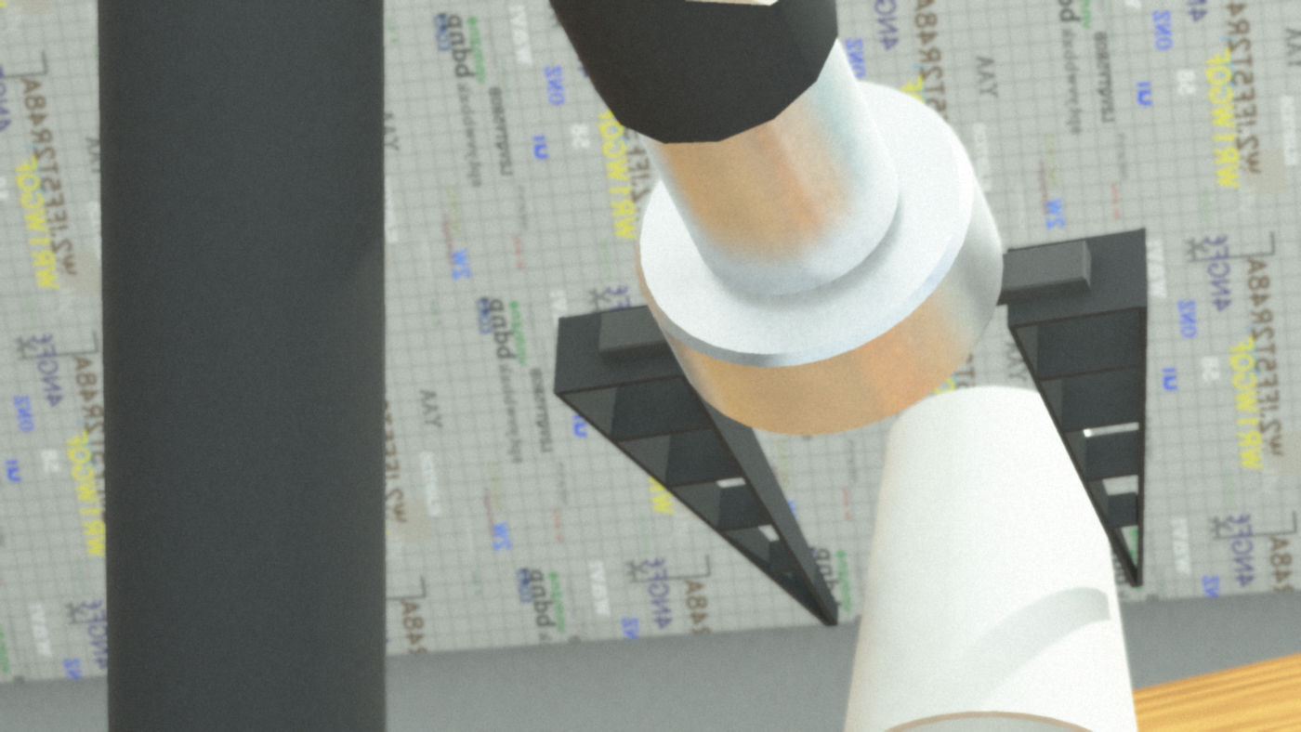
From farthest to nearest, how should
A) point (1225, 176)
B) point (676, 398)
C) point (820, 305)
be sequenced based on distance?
point (1225, 176), point (676, 398), point (820, 305)

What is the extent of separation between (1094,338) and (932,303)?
0.064 metres

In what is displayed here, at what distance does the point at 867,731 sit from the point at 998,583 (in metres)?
0.048

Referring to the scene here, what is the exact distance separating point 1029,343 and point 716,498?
10.4cm

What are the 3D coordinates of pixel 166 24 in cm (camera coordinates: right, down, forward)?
(-8.7, -6.1, 74.9)

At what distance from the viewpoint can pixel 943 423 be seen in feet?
3.391

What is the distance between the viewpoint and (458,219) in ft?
12.119

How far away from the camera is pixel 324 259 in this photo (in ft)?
2.494

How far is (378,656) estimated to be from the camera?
0.785m

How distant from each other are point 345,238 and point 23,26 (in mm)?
2964

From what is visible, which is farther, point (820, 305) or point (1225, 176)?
point (1225, 176)

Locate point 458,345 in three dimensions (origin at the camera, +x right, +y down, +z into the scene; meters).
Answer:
(-0.171, -0.019, 3.736)

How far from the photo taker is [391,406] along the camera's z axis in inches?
148.21

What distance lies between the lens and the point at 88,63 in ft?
12.066

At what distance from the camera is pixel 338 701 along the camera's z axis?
77.5 cm

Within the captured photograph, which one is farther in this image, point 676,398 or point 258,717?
point 676,398

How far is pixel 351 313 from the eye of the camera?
76.6 cm

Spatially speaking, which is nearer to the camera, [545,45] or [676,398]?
[676,398]

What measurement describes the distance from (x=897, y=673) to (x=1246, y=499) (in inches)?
108.69

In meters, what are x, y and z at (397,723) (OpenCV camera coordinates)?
(-0.224, 0.317, 3.712)

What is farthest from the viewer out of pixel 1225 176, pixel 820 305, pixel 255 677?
pixel 1225 176

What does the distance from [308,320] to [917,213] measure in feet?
0.586

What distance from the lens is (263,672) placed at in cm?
76.7
